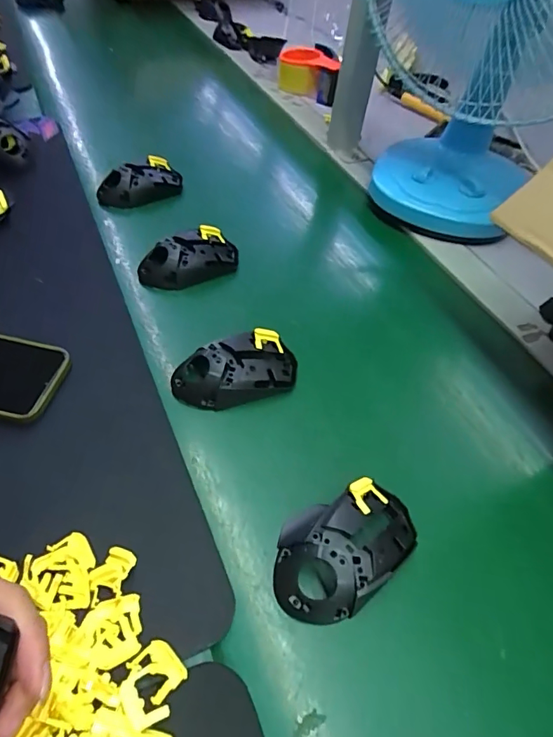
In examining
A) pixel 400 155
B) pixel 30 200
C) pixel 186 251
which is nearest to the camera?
pixel 186 251

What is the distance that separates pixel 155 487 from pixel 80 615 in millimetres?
106

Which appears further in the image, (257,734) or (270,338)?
(270,338)

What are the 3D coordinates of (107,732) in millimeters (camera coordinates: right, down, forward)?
(-95, 204, 244)

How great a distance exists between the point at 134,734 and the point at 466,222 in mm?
612

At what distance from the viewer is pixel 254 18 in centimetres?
117.4

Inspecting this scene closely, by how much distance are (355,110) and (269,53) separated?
0.28 meters

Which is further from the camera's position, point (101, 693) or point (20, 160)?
point (20, 160)

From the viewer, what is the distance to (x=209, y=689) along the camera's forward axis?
27.9 cm

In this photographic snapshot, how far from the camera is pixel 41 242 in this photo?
0.52 m

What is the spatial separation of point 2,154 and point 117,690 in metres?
0.62

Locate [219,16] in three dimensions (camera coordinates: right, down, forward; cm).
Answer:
(-13.1, -79.4, 102.4)

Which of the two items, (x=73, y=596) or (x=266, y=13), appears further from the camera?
(x=266, y=13)

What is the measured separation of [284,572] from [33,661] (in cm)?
17.5

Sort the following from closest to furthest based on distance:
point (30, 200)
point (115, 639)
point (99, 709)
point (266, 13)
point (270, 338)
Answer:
1. point (99, 709)
2. point (115, 639)
3. point (270, 338)
4. point (30, 200)
5. point (266, 13)

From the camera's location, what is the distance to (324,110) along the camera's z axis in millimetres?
835

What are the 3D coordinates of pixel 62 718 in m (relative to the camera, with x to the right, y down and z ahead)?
(-0.120, 0.197, 0.242)

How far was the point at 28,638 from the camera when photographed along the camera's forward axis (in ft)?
0.61

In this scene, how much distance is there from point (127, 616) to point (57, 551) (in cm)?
6.7

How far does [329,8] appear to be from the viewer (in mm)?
1056

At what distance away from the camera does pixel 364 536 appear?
327 mm

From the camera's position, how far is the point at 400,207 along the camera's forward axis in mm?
612

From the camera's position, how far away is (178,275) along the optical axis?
492 mm
